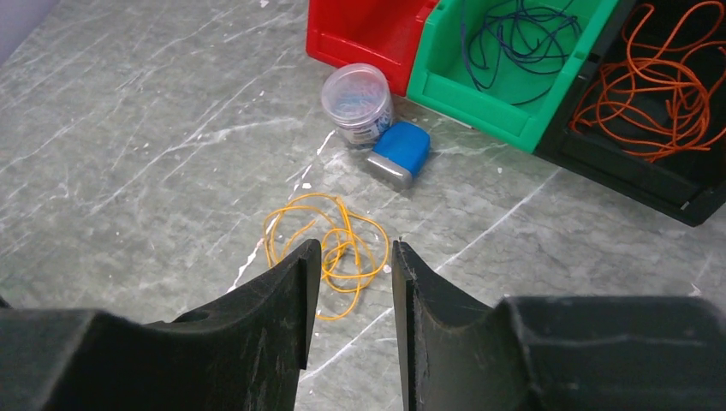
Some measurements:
(1) Where should a highlight box go to cover the black plastic bin at pixel <676, 184>, right or left?
Solution: Right
(2) If the left and right halves of the photo were swapped, would the part of the black plastic bin at pixel <676, 184> end up in the right half?
Solution: No
